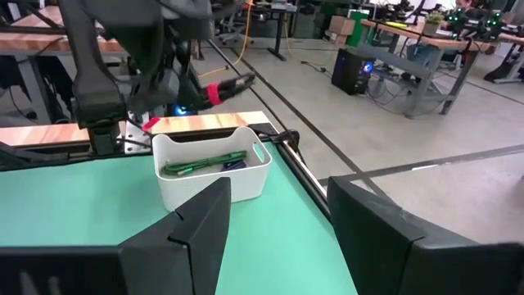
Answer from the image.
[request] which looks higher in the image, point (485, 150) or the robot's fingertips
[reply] Point (485, 150).
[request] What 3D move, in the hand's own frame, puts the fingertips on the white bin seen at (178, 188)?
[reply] 13.7 cm left, 14.9 cm down and 26.2 cm forward.
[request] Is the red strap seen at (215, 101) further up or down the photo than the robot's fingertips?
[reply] Up.
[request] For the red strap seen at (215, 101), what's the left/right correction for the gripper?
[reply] 7.4 cm left.
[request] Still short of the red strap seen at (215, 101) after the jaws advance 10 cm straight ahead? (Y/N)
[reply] Y.
